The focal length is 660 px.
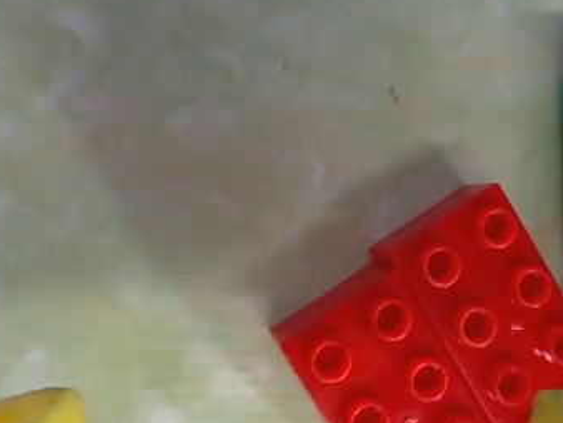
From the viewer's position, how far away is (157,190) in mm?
159

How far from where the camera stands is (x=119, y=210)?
0.158 meters

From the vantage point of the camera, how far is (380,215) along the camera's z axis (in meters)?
0.167

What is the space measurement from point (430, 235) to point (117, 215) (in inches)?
2.90

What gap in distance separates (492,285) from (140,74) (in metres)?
0.097

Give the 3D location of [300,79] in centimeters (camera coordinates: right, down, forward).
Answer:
(0.5, -3.3, 16.4)

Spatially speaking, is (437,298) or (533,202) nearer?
(437,298)

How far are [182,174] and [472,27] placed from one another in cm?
8.5

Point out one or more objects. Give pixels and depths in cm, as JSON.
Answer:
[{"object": "red lego", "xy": [432, 343], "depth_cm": 14.8}]

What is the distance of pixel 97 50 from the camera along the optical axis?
15.6 centimetres

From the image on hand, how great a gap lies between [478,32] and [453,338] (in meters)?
0.081

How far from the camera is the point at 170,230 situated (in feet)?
0.523

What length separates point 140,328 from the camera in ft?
0.521

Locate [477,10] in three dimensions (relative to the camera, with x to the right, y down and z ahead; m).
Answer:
(0.052, -0.054, 0.170)

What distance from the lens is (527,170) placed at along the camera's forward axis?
17.3 centimetres

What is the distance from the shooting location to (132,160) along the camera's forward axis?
6.22 inches

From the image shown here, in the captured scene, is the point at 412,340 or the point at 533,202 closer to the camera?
the point at 412,340
